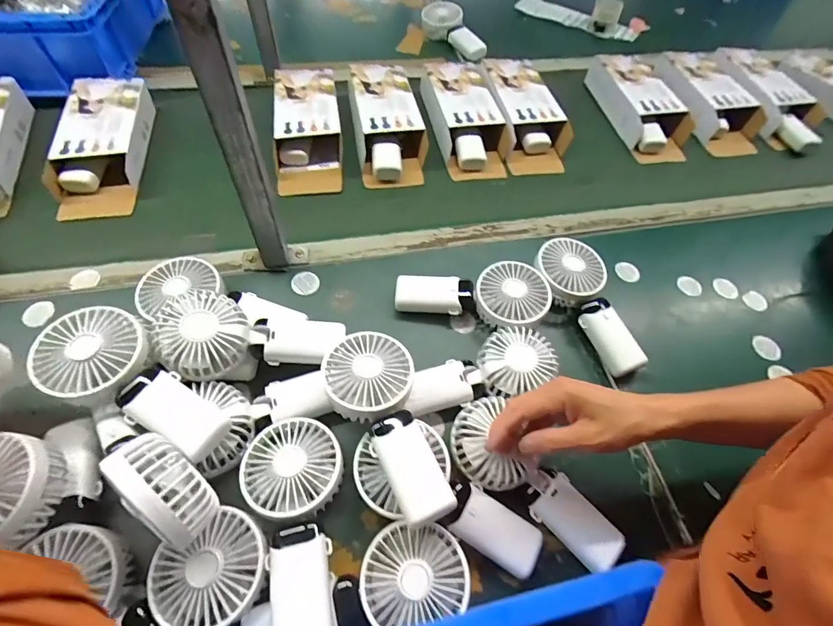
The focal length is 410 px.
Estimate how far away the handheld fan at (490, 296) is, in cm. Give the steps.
Opposite edges: (395, 293), (552, 293)
Physical size ~ 20.0 cm
Size in the image = 552 - 395 = 157 px
Distance = focal length * physical size / size in the image = 410 * 20.0 / 157 = 52.2 cm
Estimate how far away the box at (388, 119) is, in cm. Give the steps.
Opposite edges: (378, 64), (397, 187)
Physical size ~ 20.2 cm
Size in the image = sqrt((397 - 378)**2 + (187 - 64)**2) = 124 px
Distance = focal length * physical size / size in the image = 410 * 20.2 / 124 = 66.8 cm
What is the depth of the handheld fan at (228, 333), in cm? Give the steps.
Opposite edges: (150, 333), (346, 333)
Physical size ~ 20.7 cm
Size in the image = 346 - 150 = 196 px
Distance = focal length * physical size / size in the image = 410 * 20.7 / 196 = 43.3 cm
